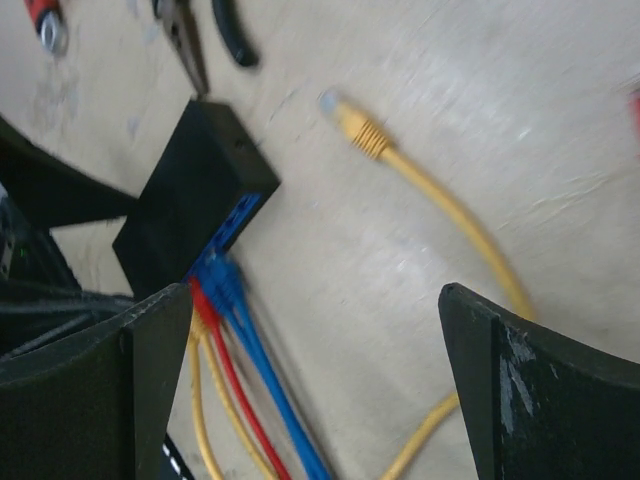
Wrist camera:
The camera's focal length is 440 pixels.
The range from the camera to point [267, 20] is 241 millimeters.
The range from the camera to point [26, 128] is 475 millimeters.
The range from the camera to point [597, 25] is 148 millimeters.
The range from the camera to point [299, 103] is 232 millimeters.
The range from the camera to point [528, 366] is 88 millimeters.
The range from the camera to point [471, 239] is 178 millimeters.
